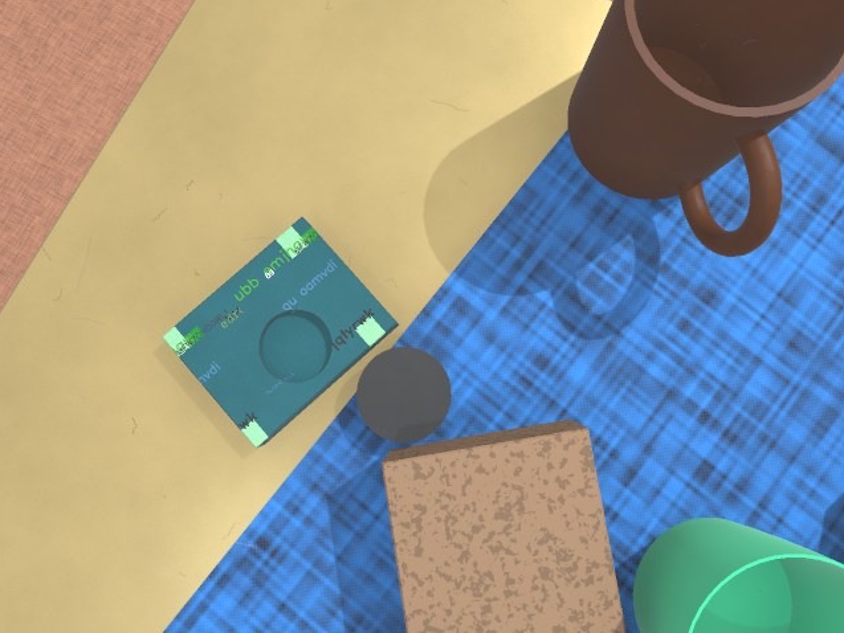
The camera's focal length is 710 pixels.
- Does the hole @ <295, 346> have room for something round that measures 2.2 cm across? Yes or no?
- yes
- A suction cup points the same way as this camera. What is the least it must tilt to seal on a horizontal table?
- 5 degrees
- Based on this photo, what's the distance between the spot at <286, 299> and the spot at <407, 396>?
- 6.7 cm
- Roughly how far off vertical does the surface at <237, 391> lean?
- 90 degrees
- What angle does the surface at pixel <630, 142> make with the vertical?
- 0 degrees
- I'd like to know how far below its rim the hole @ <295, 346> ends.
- 0.6 cm
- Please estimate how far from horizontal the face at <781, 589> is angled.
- 0 degrees
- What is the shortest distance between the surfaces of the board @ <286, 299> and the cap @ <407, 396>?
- 0.5 cm
